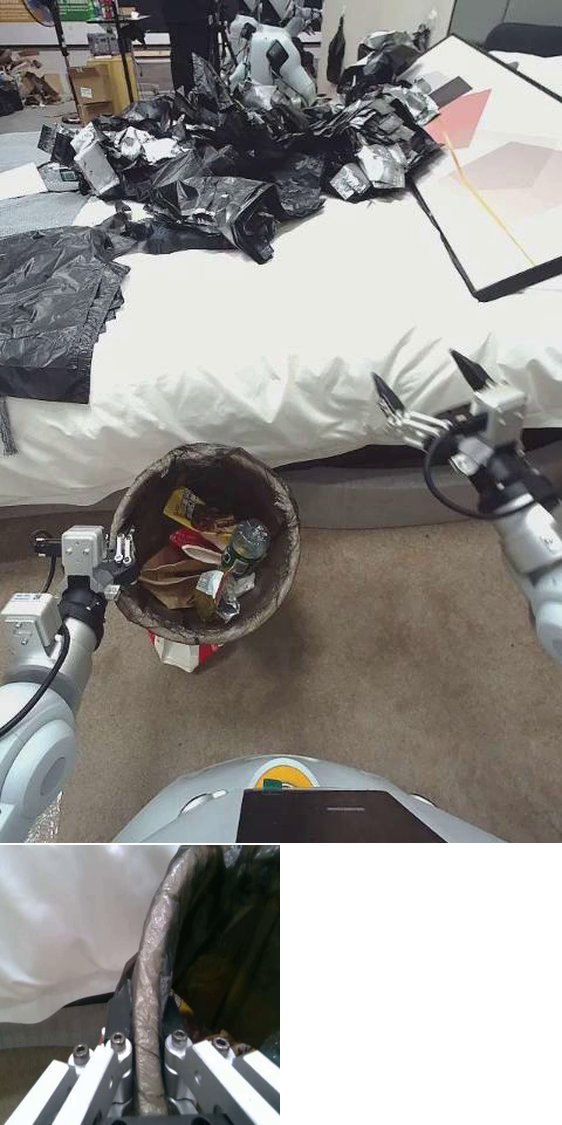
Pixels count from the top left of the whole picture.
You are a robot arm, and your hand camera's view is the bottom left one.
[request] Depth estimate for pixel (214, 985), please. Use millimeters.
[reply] Approximately 233 millimeters.
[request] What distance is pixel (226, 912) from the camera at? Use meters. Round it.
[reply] Approximately 0.19 meters.
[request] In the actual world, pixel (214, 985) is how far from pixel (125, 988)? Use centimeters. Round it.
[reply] Approximately 14 centimeters.
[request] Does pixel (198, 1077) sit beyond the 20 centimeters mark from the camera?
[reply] No.
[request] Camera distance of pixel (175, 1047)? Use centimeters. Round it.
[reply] Approximately 10 centimeters.
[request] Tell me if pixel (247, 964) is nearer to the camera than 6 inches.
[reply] No.
